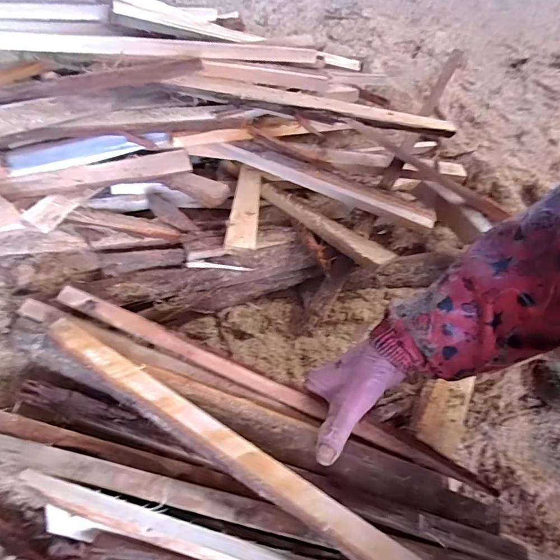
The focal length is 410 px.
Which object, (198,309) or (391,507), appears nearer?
(391,507)

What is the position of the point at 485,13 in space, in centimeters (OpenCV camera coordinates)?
(59.4, -76.8, 118.3)

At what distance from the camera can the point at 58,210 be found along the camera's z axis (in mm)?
542

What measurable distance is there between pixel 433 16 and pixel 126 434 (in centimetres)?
132.7

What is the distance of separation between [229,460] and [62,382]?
0.226 m

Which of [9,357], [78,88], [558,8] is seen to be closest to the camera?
[9,357]

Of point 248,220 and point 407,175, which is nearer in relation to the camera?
point 248,220

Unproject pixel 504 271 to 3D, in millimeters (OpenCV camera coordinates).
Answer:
(185, -7, 338)

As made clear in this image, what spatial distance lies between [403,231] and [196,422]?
416mm

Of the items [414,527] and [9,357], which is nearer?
[414,527]

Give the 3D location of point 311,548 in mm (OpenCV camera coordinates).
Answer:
(25, 218, 333)

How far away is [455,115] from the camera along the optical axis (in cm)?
89.2

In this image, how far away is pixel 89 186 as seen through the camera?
56.3 cm

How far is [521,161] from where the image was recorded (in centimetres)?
81.3

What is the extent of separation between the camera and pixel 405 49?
106.3cm

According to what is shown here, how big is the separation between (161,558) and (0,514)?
0.179 metres

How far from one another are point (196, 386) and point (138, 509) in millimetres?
124

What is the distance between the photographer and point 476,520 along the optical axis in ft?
1.162

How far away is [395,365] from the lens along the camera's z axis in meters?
0.385

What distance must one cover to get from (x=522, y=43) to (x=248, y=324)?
1141mm

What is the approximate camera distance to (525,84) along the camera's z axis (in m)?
0.983

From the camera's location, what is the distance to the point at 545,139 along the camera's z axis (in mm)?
855

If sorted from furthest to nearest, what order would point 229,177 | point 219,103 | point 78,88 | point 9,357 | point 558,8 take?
point 558,8
point 229,177
point 219,103
point 78,88
point 9,357
